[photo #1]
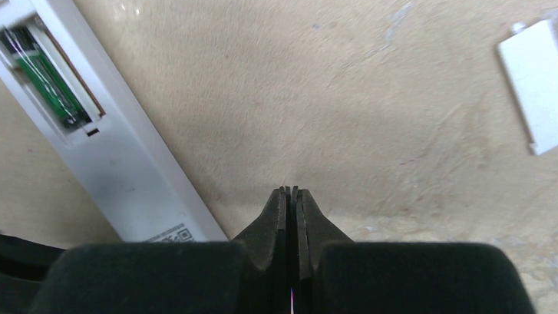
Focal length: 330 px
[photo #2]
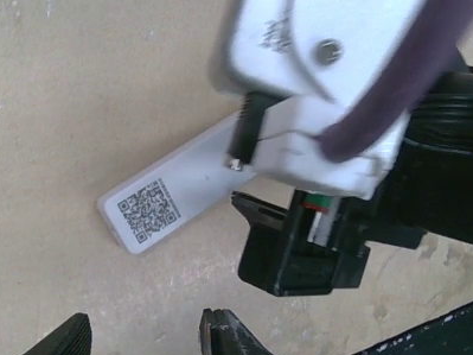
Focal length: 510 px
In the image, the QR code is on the left.
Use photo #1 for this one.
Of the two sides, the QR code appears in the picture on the left.
